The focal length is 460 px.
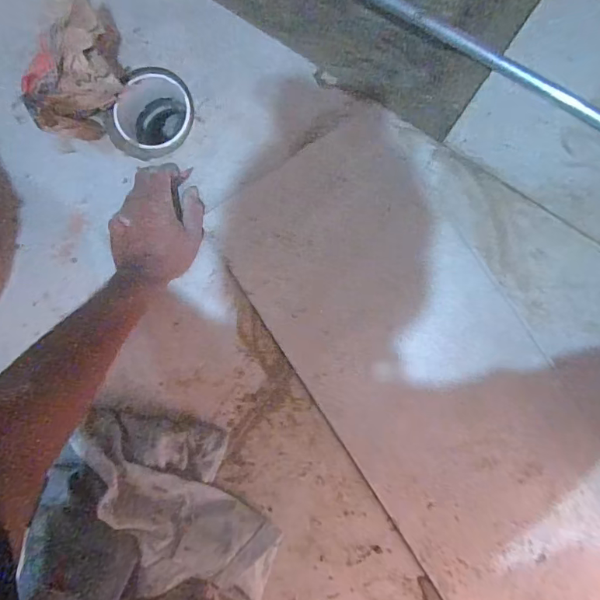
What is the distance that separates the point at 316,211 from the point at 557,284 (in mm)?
272

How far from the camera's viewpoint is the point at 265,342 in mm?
549

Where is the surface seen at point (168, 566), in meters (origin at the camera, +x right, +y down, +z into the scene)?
(-0.138, 0.274, 0.497)

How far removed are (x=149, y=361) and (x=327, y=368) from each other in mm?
210

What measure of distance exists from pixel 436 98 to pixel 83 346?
0.50 m

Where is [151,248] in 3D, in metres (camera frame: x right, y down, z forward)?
(-0.169, -0.059, 0.510)

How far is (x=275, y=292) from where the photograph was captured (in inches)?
21.26

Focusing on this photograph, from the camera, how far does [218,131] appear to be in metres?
0.52

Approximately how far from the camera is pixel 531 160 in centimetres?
52.9

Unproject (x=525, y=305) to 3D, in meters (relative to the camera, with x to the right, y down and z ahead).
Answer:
(0.242, 0.003, 0.536)

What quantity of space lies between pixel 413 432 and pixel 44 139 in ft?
1.80

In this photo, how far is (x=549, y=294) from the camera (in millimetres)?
538

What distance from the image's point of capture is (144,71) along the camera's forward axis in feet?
1.68

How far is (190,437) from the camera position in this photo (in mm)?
539

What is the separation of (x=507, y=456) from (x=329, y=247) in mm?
295

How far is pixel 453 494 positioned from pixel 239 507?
0.23m

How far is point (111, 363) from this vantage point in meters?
0.54

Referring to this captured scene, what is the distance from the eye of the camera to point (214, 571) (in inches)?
19.98
